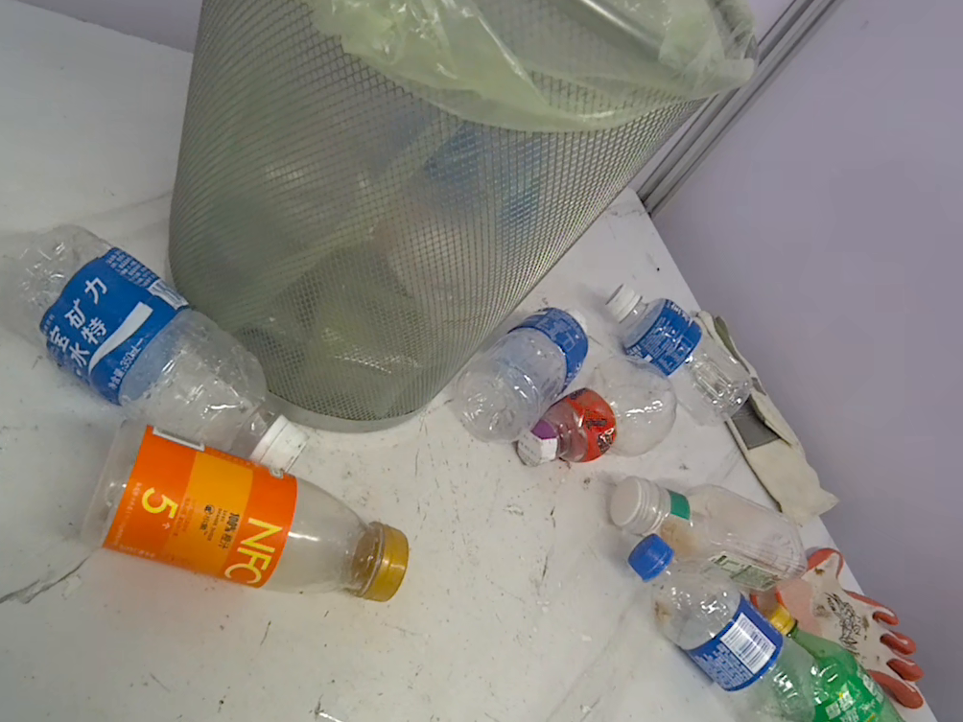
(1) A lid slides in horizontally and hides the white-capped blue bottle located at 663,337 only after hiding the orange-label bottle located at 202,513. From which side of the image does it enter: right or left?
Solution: left
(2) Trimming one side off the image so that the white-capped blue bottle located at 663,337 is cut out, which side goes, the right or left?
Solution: right
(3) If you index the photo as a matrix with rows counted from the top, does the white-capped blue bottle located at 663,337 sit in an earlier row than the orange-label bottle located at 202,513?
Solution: yes
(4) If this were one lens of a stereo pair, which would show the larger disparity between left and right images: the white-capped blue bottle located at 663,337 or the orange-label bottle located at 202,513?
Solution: the orange-label bottle
